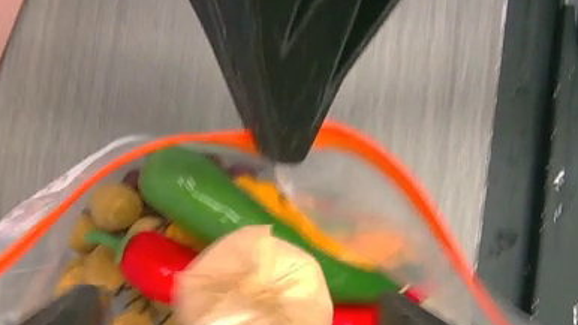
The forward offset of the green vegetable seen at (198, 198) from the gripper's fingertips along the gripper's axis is 6.0 centimetres.
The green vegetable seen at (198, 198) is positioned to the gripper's left.
